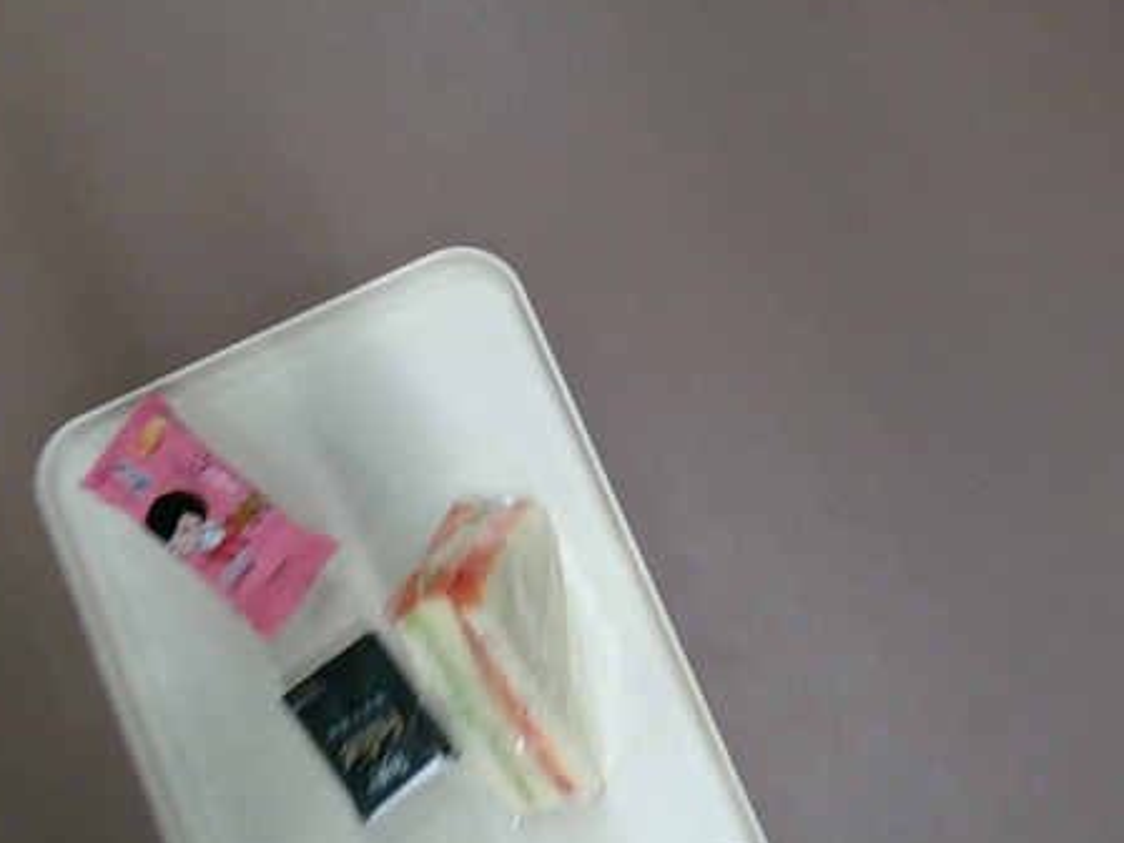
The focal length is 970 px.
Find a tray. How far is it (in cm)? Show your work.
Pixel: (412, 395)
Opposite edges: (156, 813), (656, 592)
Size in pixels = sqrt((656 - 156)^2 + (813 - 592)^2) = 547 px
Actual size: about 27.1 cm
Depth = focal length * actual size / size in pixels = 970 * 27.1 / 547 = 48.1 cm
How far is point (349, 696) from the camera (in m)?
0.446
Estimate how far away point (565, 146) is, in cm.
48.3
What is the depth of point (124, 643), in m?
0.488
